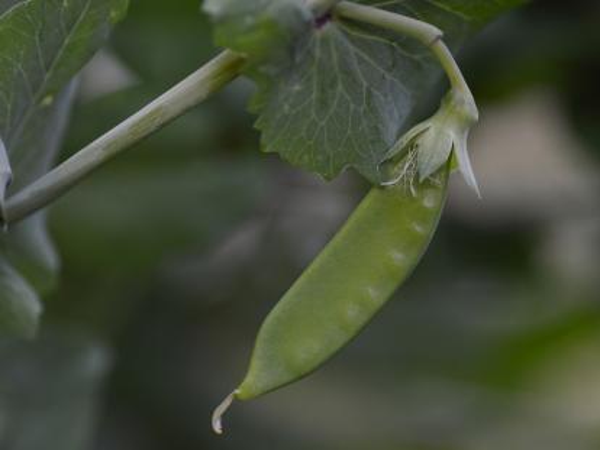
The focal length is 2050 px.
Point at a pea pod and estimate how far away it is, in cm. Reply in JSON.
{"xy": [358, 261], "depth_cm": 36.3}
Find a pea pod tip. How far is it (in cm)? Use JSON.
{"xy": [222, 413], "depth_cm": 38.2}
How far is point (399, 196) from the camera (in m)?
0.36
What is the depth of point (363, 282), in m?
0.36
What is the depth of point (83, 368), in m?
0.52
